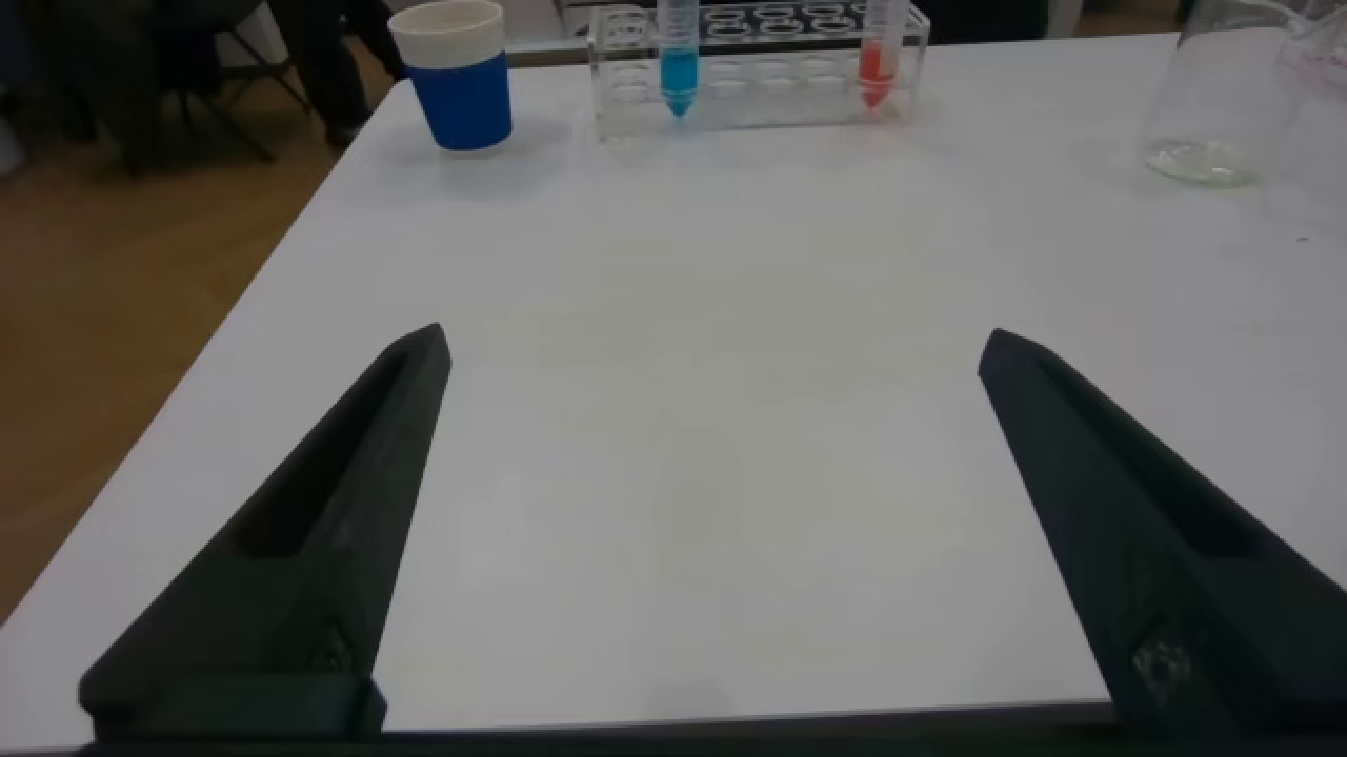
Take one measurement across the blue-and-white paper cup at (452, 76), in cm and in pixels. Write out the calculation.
Physical span: about 6.4 cm
Edges: (412, 81), (507, 70)
Span in the image = sqrt((507 - 412)^2 + (81 - 70)^2) = 96 px
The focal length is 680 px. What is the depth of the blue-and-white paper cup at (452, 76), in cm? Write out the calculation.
Distance from the camera = focal length * physical span / span in the image = 680 * 6.4 / 96 = 45.3 cm
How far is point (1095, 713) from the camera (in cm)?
20.7
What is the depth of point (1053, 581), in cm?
23.7
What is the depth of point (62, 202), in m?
2.04
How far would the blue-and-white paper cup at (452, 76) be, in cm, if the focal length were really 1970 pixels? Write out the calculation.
Distance from the camera = focal length * physical span / span in the image = 1970 * 6.4 / 96 = 131.3 cm
